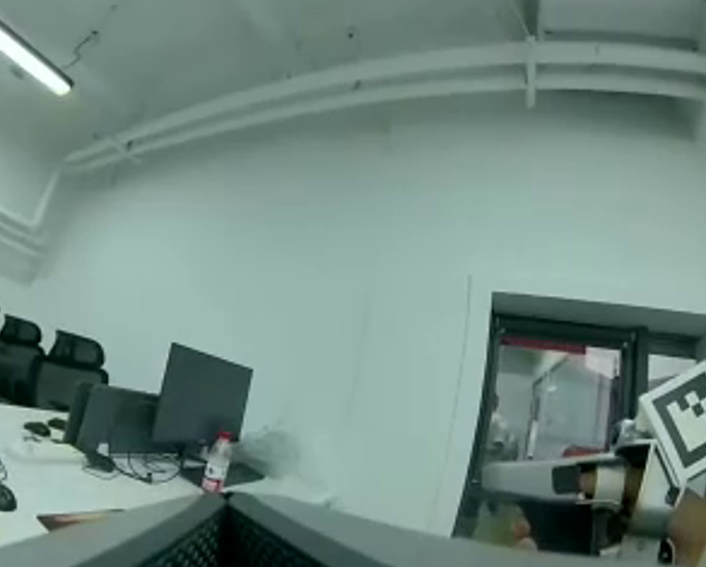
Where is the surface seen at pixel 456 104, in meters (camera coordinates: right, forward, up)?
(0.693, 2.299, 1.106)

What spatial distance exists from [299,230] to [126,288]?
4.900 ft

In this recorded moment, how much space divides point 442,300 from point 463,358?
303 millimetres

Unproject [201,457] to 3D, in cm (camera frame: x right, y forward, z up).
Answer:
(-62.9, 139.1, -77.6)

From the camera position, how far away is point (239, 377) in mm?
1549

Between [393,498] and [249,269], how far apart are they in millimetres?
1512

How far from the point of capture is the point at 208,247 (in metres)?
2.373

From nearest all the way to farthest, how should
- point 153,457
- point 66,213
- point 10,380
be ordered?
1. point 153,457
2. point 10,380
3. point 66,213

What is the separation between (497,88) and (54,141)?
13.313 ft

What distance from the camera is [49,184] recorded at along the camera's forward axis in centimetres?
269.5

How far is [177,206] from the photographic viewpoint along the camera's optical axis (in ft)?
8.660

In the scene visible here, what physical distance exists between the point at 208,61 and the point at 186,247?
1.519 metres

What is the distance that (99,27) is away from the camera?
6.665ft

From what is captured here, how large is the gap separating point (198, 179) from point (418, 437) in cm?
239.9

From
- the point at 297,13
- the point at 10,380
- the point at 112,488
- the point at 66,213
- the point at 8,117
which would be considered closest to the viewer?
the point at 112,488

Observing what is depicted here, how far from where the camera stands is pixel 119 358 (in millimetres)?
2211

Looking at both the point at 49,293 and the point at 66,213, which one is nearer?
the point at 49,293

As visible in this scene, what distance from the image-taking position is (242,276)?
2.202 metres

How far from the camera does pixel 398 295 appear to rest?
1.903 metres

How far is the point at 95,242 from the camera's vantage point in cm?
280.2

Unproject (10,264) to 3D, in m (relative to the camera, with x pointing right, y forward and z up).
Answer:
(-3.542, 2.712, 0.292)

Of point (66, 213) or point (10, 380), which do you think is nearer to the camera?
point (10, 380)

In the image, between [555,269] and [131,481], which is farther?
[555,269]
